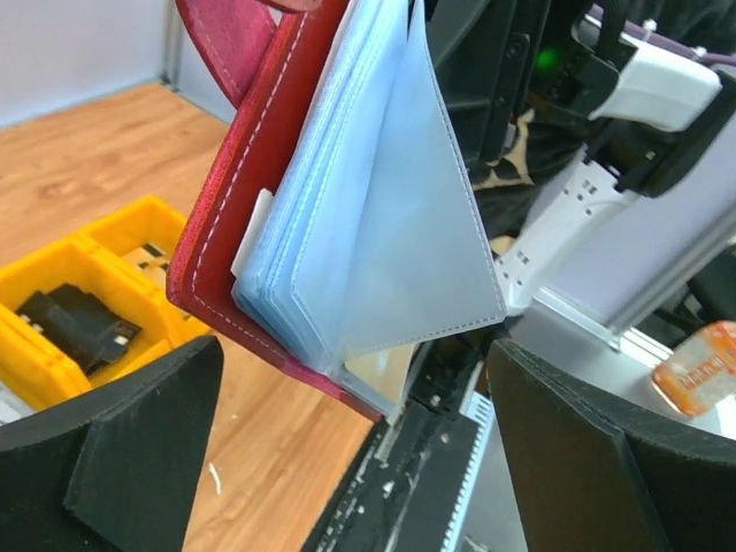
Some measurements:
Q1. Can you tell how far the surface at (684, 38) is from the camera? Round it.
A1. 23 inches

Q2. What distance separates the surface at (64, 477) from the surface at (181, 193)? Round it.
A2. 30 inches

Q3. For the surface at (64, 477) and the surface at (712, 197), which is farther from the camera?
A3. The surface at (712, 197)

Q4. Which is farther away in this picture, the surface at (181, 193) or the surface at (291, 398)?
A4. The surface at (181, 193)

